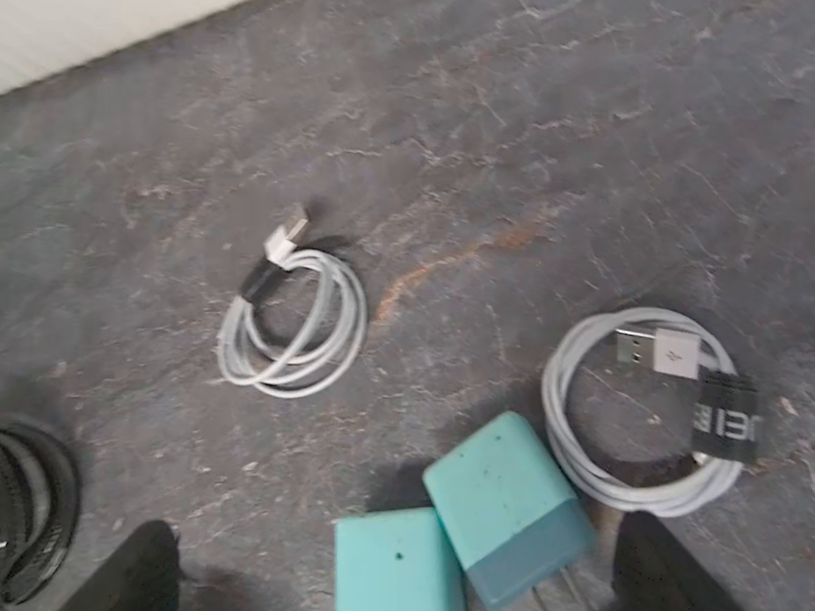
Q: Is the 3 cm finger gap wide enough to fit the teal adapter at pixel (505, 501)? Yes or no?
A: no
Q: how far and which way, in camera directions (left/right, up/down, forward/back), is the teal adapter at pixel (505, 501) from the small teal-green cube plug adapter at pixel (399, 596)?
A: 3.5 cm right, 3.2 cm up and 0.5 cm back
